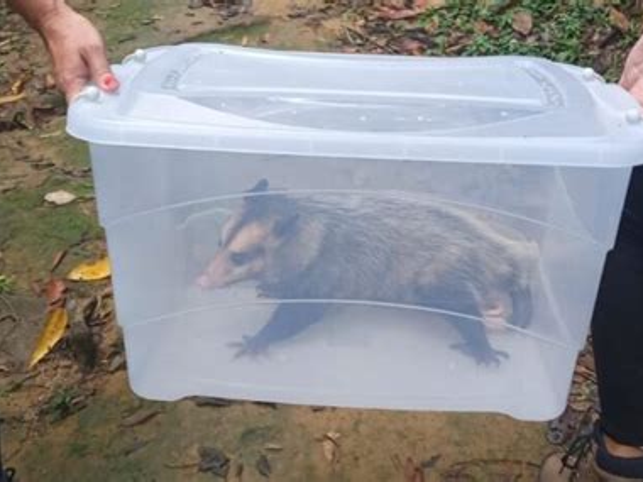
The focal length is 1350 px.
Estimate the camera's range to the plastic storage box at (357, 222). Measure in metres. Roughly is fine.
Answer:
The plastic storage box at (357, 222) sits about 1.38 m away.
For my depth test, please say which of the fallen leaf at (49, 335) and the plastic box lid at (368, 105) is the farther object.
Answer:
That would be the fallen leaf.
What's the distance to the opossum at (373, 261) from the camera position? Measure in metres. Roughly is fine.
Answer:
That's 1.39 m.
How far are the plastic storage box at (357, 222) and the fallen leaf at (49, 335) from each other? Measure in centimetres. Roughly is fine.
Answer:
About 78 cm.
